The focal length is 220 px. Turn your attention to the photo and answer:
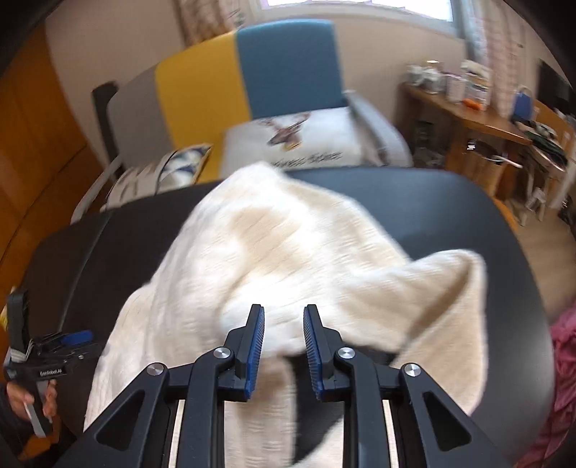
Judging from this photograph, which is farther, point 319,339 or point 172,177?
point 172,177

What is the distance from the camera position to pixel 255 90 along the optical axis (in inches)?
26.81

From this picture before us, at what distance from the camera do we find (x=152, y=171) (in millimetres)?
731

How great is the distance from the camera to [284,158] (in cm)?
63.3

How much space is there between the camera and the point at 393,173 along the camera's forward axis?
35.7 centimetres

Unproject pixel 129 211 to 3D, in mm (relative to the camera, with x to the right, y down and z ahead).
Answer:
(-390, -99, 454)

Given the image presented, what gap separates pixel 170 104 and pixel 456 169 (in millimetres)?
1227

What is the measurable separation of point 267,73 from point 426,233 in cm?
78.6

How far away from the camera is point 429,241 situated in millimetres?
260

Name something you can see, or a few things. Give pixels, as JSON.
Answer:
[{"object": "cream sweater", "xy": [288, 252]}]

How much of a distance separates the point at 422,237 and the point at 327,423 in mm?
261

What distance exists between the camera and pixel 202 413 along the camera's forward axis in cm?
4.6

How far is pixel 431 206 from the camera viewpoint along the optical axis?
29.6 cm

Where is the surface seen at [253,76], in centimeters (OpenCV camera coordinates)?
(-11.3, -66.1, 64.3)

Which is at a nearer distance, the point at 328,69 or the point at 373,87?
the point at 328,69

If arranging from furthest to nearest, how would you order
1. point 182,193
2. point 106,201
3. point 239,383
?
1. point 106,201
2. point 182,193
3. point 239,383

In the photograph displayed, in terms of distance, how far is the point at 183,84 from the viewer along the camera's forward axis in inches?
25.58

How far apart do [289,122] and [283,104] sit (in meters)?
0.148
